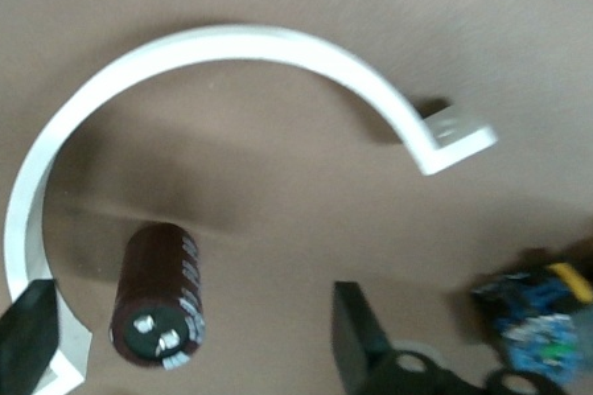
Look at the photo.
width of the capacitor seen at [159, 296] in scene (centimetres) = 2.7
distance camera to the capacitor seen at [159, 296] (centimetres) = 15.4
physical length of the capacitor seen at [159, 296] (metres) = 0.050
